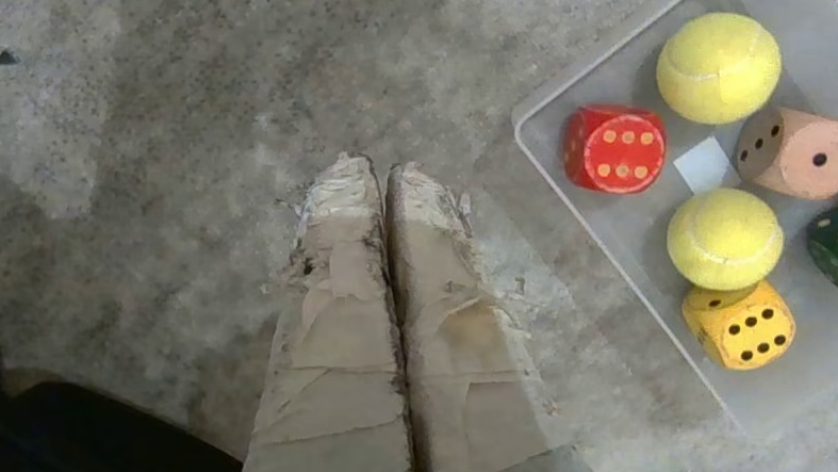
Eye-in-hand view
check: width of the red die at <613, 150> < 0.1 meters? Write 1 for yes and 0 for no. 1
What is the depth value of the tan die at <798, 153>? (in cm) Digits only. 39.6
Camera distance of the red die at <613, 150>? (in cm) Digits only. 40.1
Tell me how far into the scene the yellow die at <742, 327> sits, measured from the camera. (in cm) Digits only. 42.4
